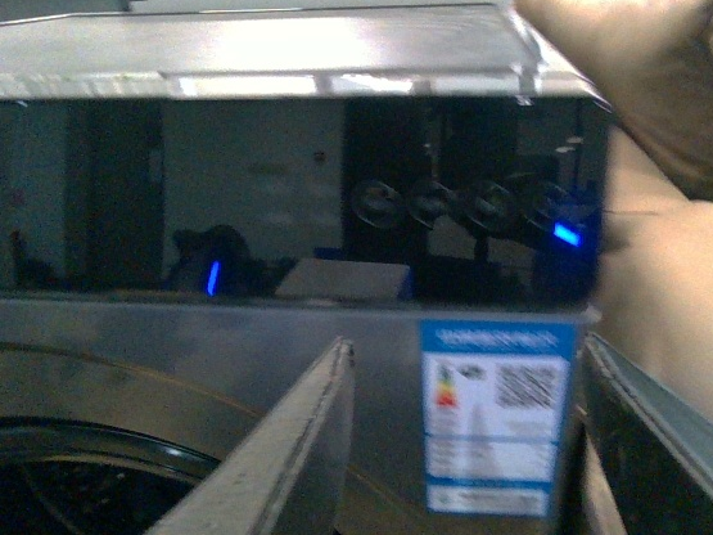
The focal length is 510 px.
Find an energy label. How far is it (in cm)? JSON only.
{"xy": [495, 432], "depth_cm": 25.3}
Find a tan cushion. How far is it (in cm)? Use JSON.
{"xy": [694, 175], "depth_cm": 57.0}
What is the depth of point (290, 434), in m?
0.071
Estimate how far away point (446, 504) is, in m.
0.280
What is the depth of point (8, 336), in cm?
26.1
